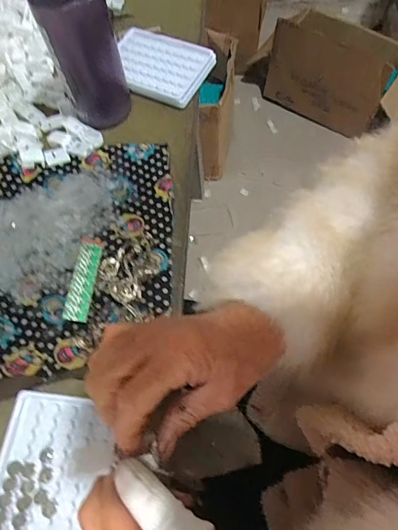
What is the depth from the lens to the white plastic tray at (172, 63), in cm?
51.8
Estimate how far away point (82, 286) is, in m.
0.382
